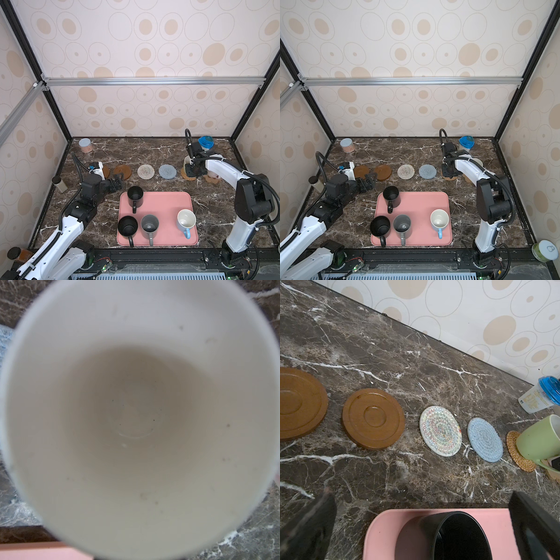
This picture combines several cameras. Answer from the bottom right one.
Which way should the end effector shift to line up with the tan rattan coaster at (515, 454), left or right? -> right
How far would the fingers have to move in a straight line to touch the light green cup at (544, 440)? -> 16.0 inches
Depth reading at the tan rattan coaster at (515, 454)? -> 18.1 inches
